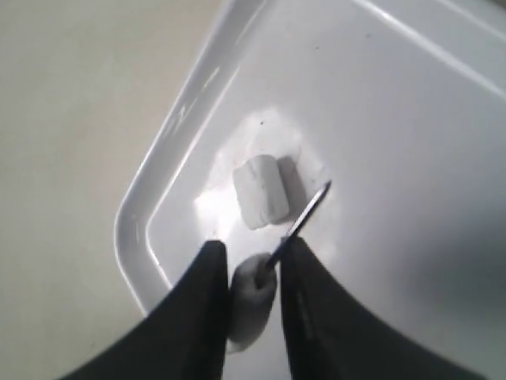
How far must the end effector move forward until its tips are level with the white block located at column 257, row 181? I need it in cm.

5.5 cm

Is the tray located at column 376, row 77 still farther away than 3 cm along the line the tool tip is pointing? Answer yes or no.

yes

In the gripper's own frame, what is the left/right and up/down move toward the tray located at column 376, row 77? I need it in cm.

4.5 cm right, 4.6 cm up

vertical gripper-frame offset to the white block located at column 257, row 181? I need it in cm.

0.4 cm up

To get my fingers lined up with the white block located at column 257, row 181, which way and how far do I move sideways? I need it in cm.

0.2 cm right

